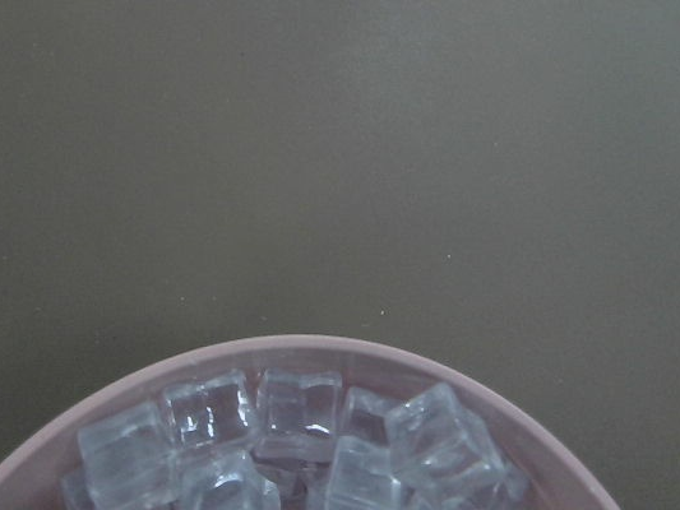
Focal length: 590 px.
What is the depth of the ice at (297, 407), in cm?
16.2
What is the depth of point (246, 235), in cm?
27.0
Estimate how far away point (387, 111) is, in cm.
30.0
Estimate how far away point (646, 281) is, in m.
0.278
